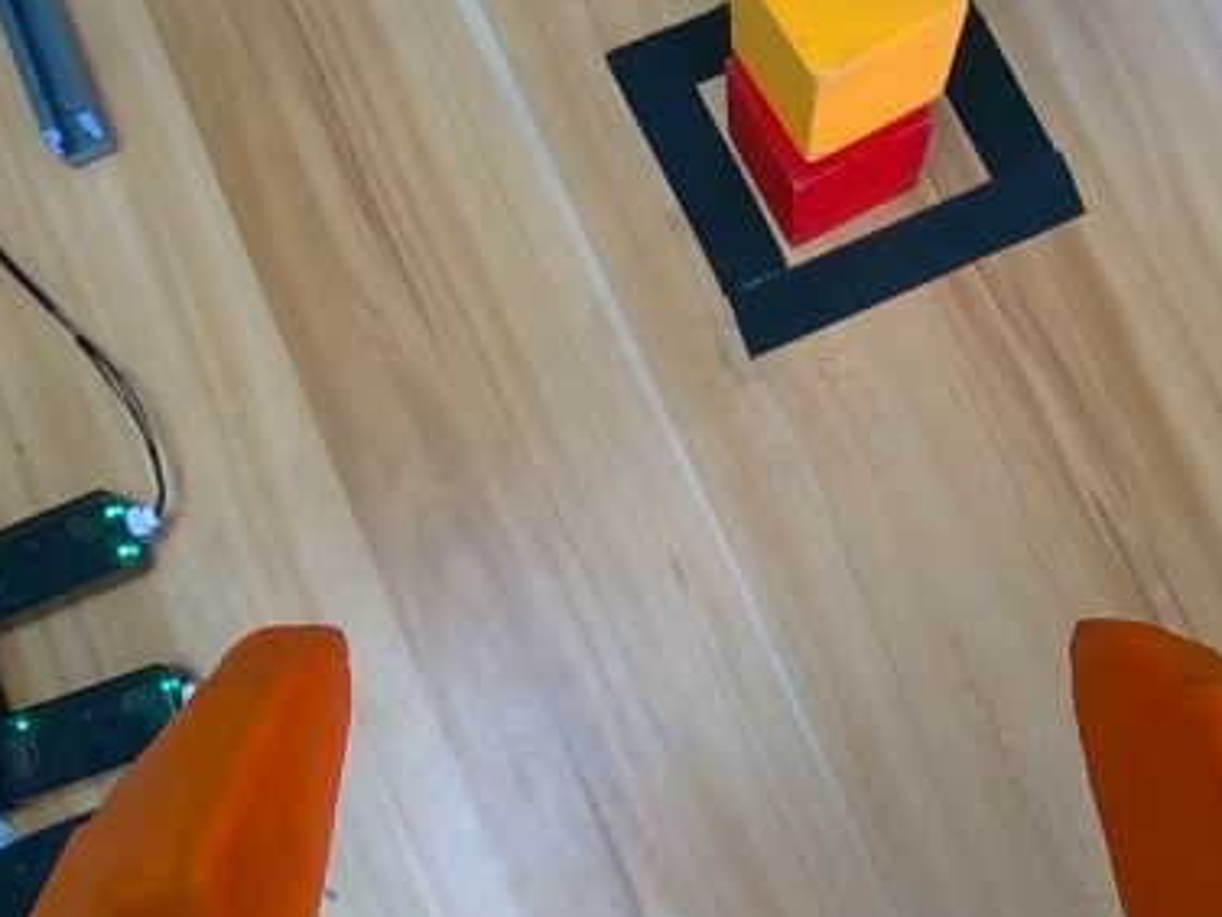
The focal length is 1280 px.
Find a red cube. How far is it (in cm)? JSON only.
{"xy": [875, 170], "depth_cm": 33.4}
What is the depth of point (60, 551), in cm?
34.9
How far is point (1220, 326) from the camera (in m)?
0.348
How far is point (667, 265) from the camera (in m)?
0.361
